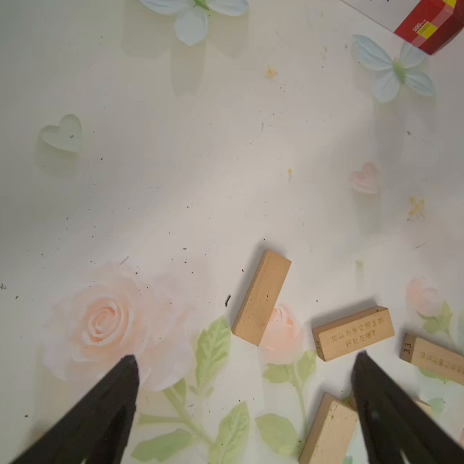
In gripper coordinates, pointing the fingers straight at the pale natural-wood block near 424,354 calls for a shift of 0.17 meters right and 0.13 meters down.
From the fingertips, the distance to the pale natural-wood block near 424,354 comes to 0.24 meters.
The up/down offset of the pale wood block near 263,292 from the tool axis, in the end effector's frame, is 0.07 meters down.
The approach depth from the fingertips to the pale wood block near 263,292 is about 0.12 meters.
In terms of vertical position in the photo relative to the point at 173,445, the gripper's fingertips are further up.
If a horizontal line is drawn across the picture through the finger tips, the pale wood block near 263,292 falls above it.
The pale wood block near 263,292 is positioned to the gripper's right.
